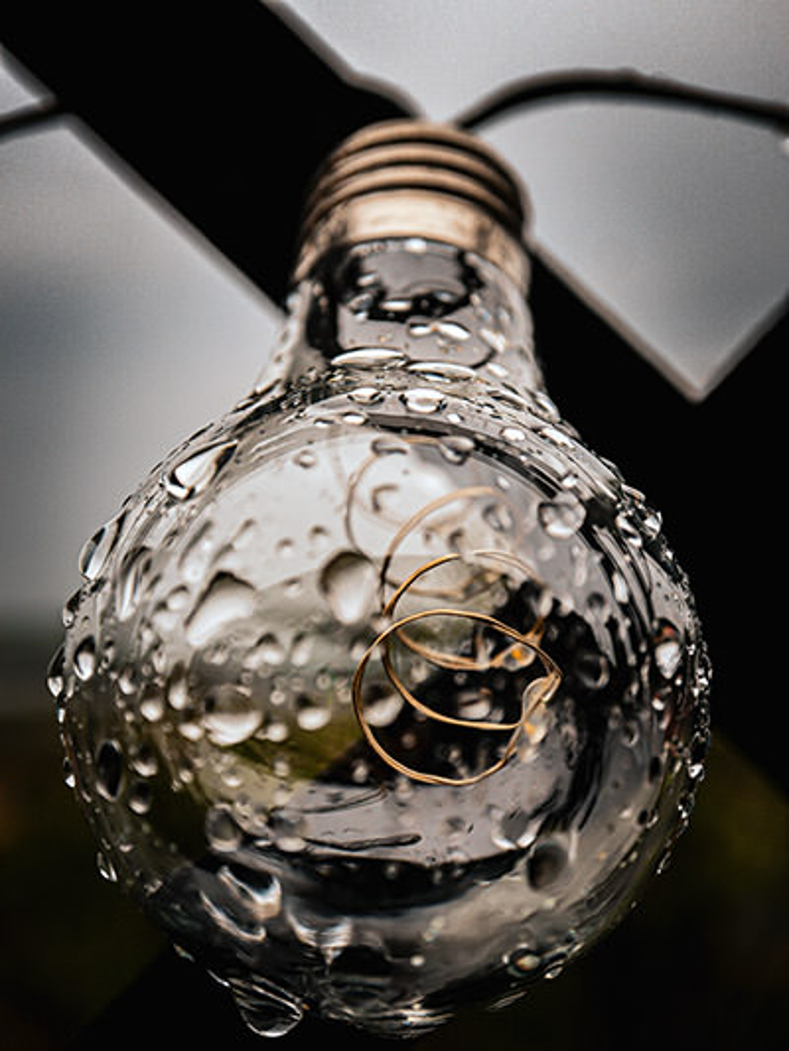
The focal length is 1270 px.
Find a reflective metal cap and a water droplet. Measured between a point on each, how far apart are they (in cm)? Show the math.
Reflective metal cap: at (417, 194), depth ≈ 15.4 cm
Water droplet: at (350, 586), depth ≈ 11.5 cm
Difference across the image ≈ 4.6 cm
Depth difference = 15.4 - 11.5 = 3.9 cm
Distance = sqrt(difference across the image^2 + depth difference^2) = sqrt(4.6^2 + 3.9^2) = 6.0 cm
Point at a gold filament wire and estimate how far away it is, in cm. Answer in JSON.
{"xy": [454, 663], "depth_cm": 12.3}
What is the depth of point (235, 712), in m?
0.113
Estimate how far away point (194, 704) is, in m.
0.113
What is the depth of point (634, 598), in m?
0.120
